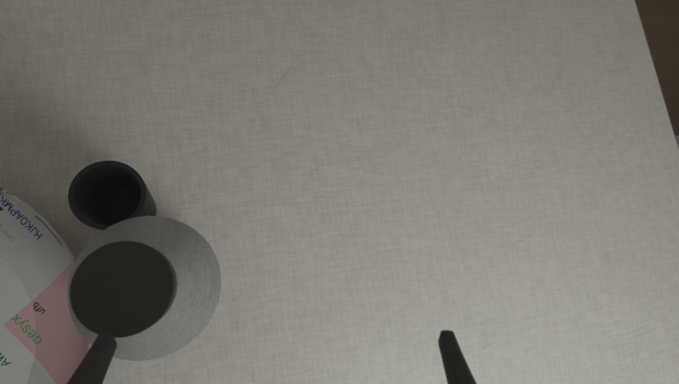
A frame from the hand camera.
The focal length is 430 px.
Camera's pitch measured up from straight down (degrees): 19
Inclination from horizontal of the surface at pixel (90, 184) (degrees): 88
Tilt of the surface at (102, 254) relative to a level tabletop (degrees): 0
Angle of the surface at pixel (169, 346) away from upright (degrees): 27
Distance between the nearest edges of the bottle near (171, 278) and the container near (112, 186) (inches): 0.3
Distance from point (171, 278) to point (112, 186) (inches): 6.7
